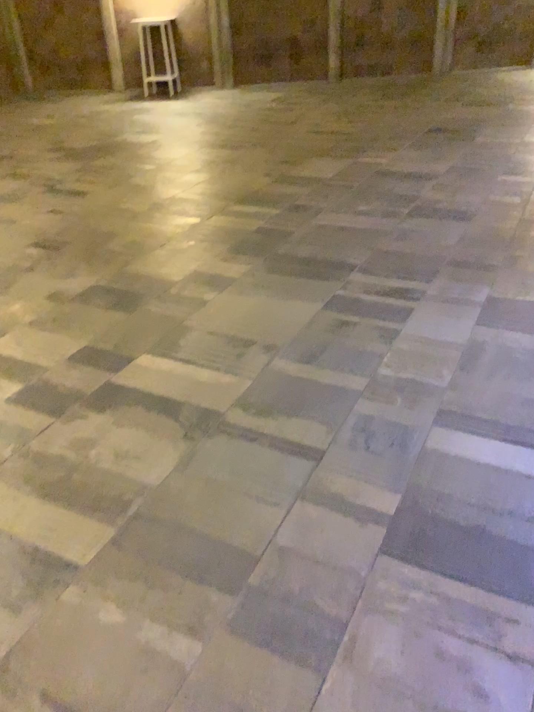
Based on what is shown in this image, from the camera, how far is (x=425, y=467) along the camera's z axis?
6.73 feet

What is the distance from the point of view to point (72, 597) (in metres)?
1.64

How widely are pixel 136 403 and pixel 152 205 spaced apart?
2.88m

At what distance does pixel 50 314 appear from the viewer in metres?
3.23

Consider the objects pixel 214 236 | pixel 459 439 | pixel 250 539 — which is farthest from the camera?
pixel 214 236

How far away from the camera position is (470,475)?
2.00m

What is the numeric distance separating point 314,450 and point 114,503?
2.36ft

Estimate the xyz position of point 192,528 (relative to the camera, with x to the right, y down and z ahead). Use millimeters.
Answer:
(-231, 563, 1847)

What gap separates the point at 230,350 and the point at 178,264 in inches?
47.2

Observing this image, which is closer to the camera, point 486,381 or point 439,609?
point 439,609

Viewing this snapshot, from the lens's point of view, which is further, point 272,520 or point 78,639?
point 272,520

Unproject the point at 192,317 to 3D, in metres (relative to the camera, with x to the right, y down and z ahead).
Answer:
(-0.39, -0.16, 3.12)

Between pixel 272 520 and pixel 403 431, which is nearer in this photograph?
pixel 272 520

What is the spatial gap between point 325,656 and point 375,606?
199 millimetres

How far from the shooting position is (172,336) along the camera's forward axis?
9.64ft

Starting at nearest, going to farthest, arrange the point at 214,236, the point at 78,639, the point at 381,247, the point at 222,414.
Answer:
the point at 78,639, the point at 222,414, the point at 381,247, the point at 214,236

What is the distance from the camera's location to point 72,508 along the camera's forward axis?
1.94 meters

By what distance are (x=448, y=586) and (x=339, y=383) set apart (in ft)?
3.41

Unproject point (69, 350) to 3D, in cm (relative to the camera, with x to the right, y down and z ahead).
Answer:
(-95, 1, 286)

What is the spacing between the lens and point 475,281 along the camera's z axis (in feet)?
11.1

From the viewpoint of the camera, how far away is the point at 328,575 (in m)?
1.68

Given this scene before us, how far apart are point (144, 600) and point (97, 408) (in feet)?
3.23

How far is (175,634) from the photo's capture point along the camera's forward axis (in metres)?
1.53
